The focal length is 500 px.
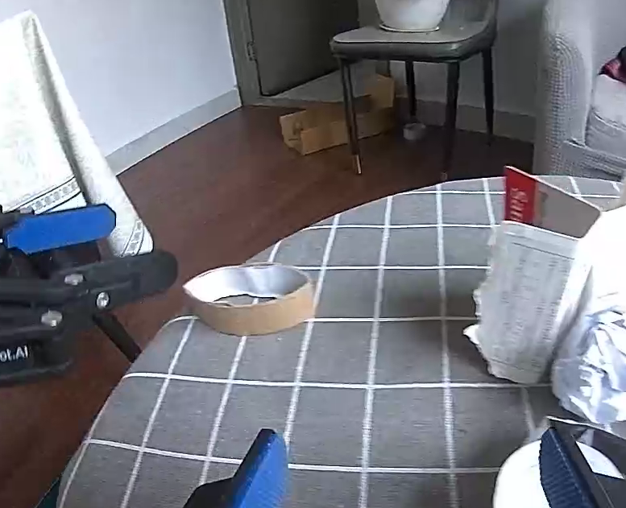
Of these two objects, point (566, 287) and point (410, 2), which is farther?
point (410, 2)

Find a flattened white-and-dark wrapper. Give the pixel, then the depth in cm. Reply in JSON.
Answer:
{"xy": [523, 506], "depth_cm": 12.2}

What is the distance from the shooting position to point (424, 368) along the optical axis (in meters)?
0.20

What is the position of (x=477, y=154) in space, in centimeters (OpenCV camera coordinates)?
(52.3, -33.1, 153.1)

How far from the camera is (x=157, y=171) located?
1905 millimetres

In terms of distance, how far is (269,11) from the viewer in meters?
2.29

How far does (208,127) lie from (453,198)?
2.08 meters

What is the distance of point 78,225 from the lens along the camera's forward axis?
0.23 metres

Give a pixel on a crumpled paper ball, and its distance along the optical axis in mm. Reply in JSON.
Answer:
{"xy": [619, 361], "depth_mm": 141}

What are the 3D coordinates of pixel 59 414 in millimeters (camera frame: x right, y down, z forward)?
(-562, 319, 928)

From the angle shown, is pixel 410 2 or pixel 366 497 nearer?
pixel 366 497

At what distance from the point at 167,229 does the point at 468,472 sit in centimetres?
142.5

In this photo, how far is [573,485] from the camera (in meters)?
0.08

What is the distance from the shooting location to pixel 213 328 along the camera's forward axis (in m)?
0.25

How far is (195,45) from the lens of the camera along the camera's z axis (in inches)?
82.81

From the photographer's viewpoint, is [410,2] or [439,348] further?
[410,2]

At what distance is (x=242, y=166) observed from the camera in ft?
5.81

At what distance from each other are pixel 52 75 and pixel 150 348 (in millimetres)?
491

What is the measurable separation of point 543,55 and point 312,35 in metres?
1.96
